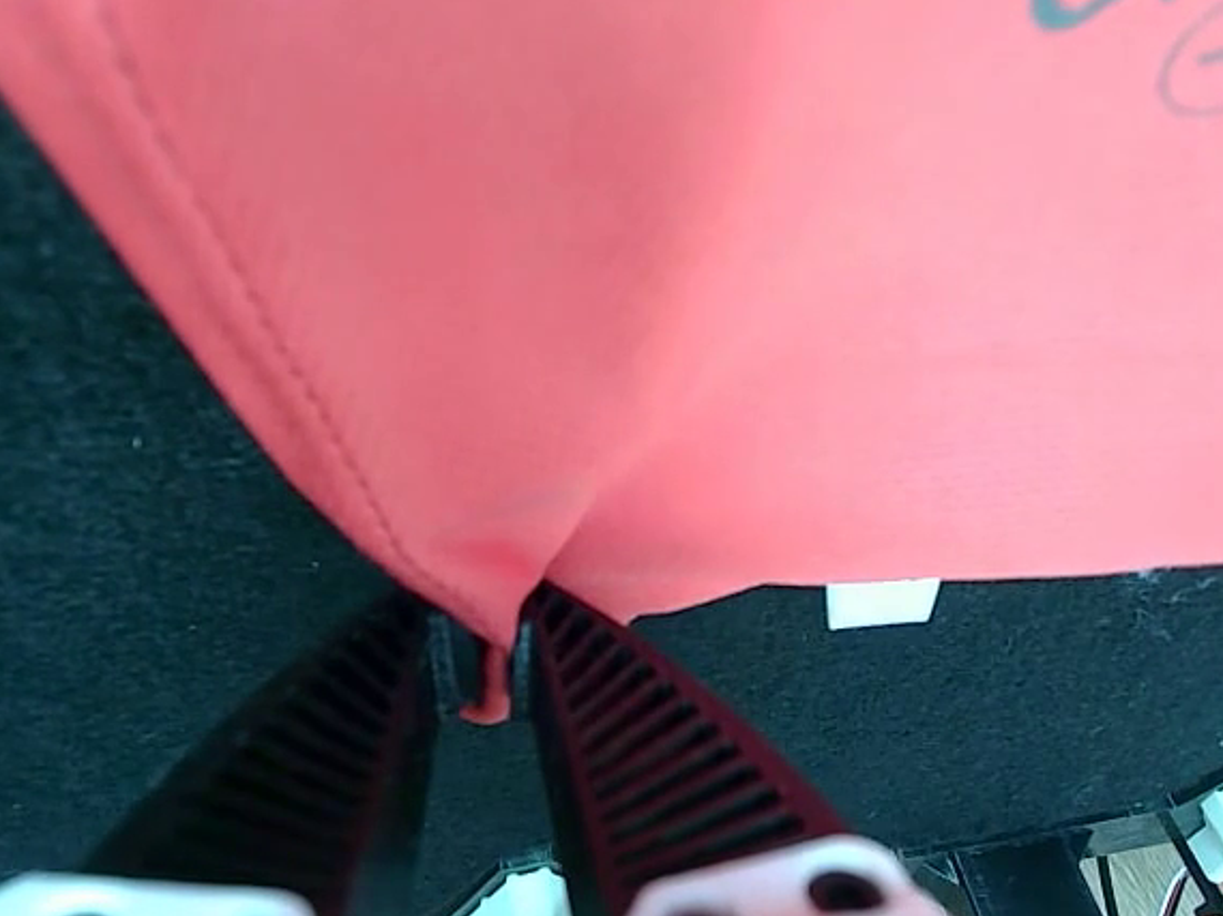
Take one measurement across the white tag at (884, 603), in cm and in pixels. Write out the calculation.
Actual span ≈ 2.0 cm
Edge pixels: (826, 607), (935, 601)
Apparent span = √((935 − 826)² + (607 − 601)²) = 109 px
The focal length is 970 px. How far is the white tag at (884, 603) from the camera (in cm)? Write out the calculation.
Depth = focal length × actual span ÷ apparent span = 970 × 2.0 ÷ 109 = 17.8 cm
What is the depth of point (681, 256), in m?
0.106
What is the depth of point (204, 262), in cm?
9.8
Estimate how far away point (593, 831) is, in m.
0.087
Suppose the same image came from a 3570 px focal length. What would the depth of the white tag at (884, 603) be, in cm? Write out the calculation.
Depth = focal length × actual span ÷ apparent span = 3570 × 2.0 ÷ 109 = 65.5 cm
